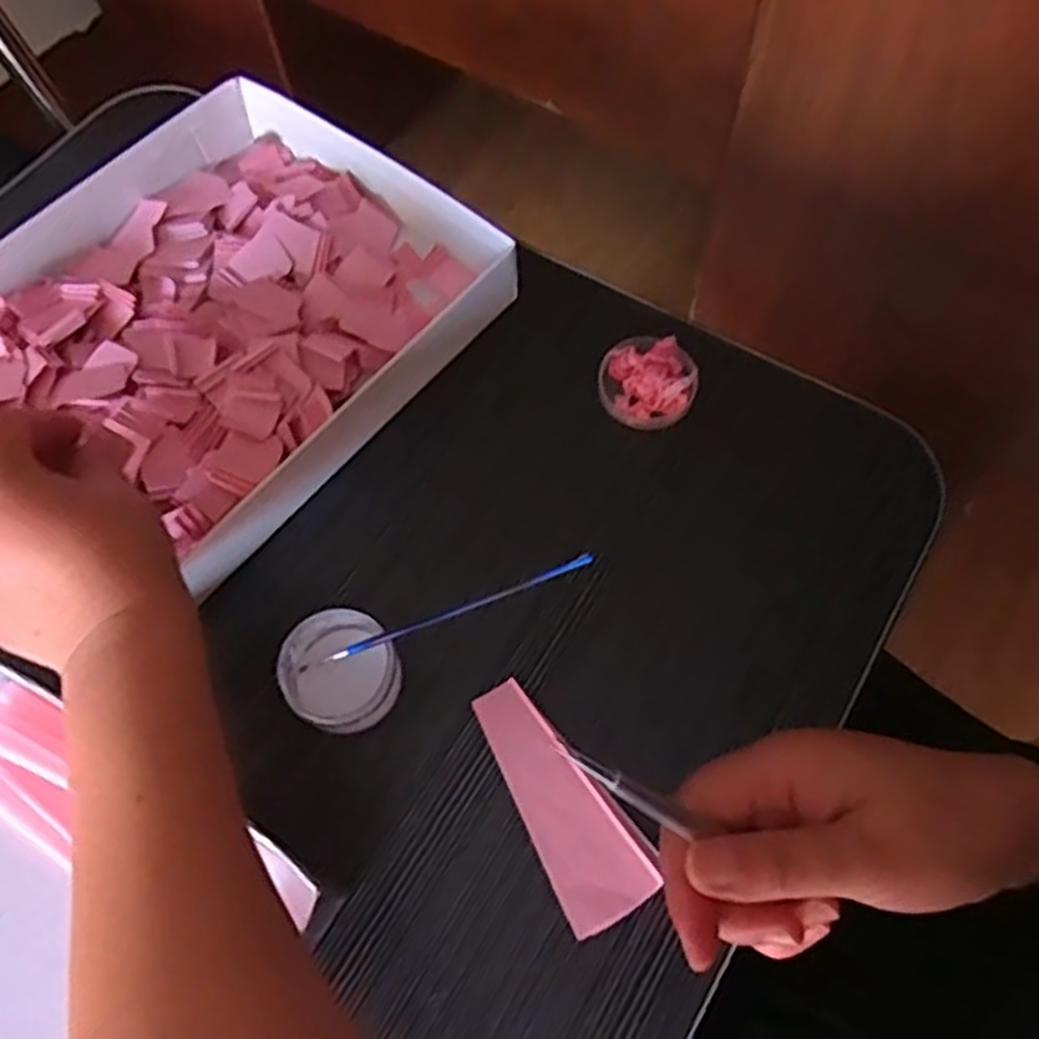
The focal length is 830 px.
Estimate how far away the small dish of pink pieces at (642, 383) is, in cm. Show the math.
Edges: (597, 383), (699, 383)
Real size: about 5.4 cm
Apparent size = 699 - 597 = 102 px
Distance = focal length * real size / apparent size = 830 * 5.4 / 102 = 43.9 cm
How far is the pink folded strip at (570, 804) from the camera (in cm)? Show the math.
Edges: (506, 680), (625, 917)
Real size: about 11.6 cm
Apparent size = sqrt((625 - 506)^2 + (917 - 680)^2) = 265 px
Distance = focal length * real size / apparent size = 830 * 11.6 / 265 = 36.3 cm
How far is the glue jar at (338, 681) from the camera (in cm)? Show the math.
Edges: (275, 671), (402, 671)
Real size: about 5.7 cm
Apparent size = 402 - 275 = 127 px
Distance = focal length * real size / apparent size = 830 * 5.7 / 127 = 37.3 cm
